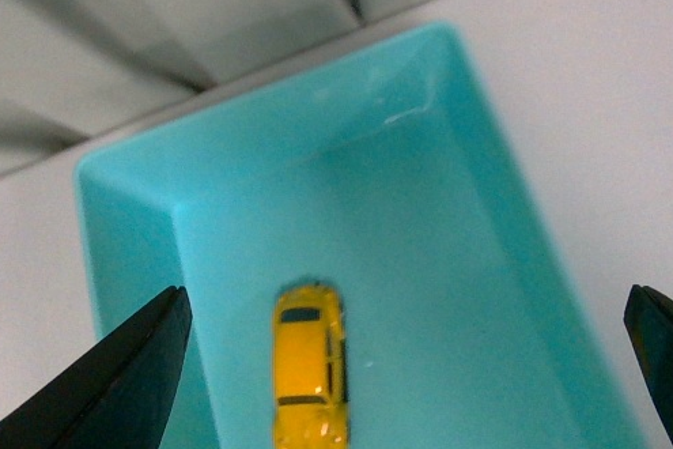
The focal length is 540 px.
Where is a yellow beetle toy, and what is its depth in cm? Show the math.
Pixel: (312, 391)
Opposite edges: (273, 372), (346, 372)
Apparent span = 346 - 273 = 73 px
Physical span ≈ 4.5 cm
Distance from the camera = focal length × physical span / apparent span = 540 × 4.5 / 73 = 33.3 cm
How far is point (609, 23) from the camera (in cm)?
39.8
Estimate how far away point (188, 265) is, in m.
0.39
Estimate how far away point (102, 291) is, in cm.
29.8
